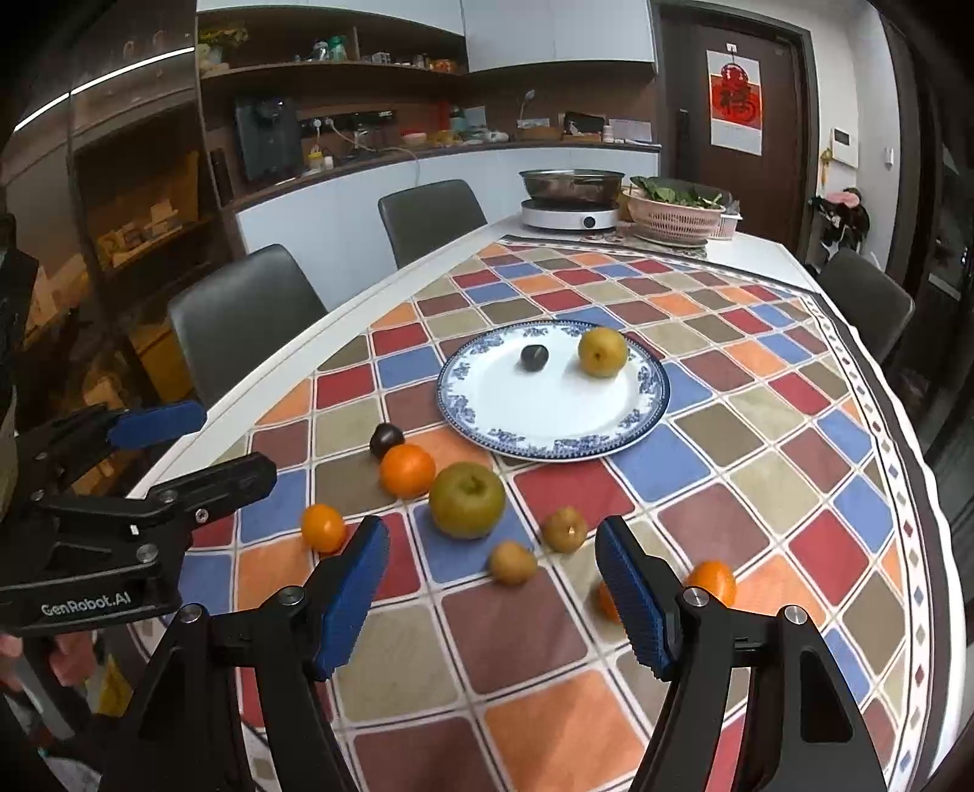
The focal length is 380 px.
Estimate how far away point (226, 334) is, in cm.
69.7
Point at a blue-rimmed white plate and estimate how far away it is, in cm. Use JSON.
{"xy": [523, 420], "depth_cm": 31.7}
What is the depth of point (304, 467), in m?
0.303
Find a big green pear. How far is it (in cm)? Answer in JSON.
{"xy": [467, 499], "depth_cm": 21.6}
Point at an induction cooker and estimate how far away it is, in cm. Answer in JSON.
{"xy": [571, 213], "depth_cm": 73.9}
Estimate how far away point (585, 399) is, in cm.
33.2
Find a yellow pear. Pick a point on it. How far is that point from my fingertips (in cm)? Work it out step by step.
Where the fingertips would meet: pixel (495, 523), depth ~ 12.9 cm
Yellow pear: pixel (602, 352), depth ~ 33.1 cm
Ahead = object depth - fingertip depth = 33.1 - 12.9 = 20.2 cm
Right of the fingertips ~ 10.0 cm
Down from the fingertips ~ -9.8 cm
Total distance = sqrt(ahead**2 + right**2 + down**2) = sqrt(20.2**2 + 10.0**2 + (-9.8)**2) = 24.6 cm
